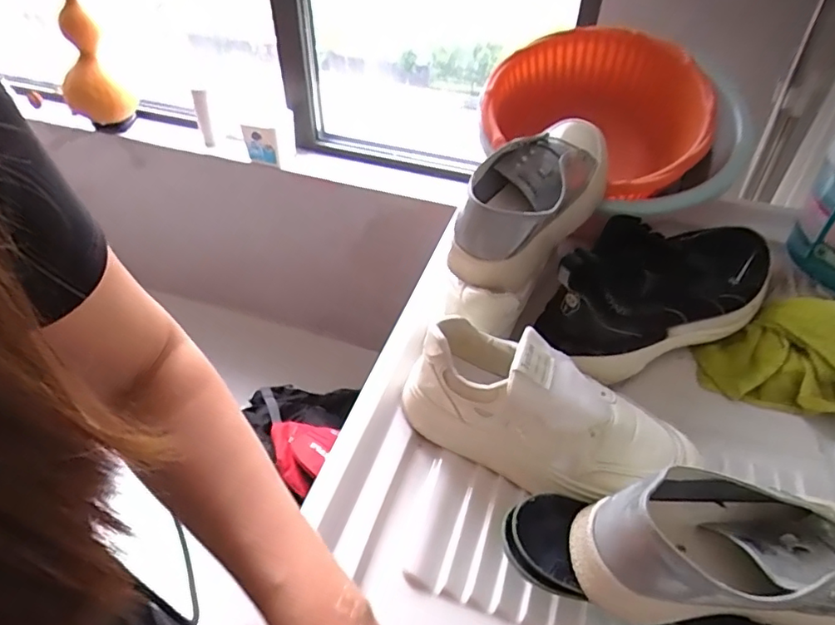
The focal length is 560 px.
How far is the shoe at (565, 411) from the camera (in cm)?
47.7
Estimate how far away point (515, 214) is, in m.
0.514
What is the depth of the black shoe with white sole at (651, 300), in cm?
59.4
